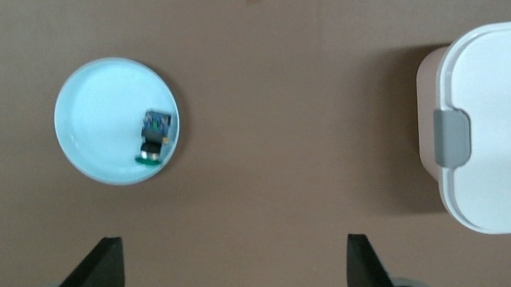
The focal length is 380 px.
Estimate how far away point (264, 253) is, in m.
0.594
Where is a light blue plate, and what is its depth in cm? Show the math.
Pixel: (105, 99)
Edge pixels: (117, 58), (117, 184)
Size in pixels = 184 − 58 = 126 px
Actual size ≈ 18.9 cm
Depth = focal length × actual size / size in pixels = 380 × 18.9 / 126 = 57.0 cm
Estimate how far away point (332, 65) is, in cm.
56.0
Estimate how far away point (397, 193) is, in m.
0.580
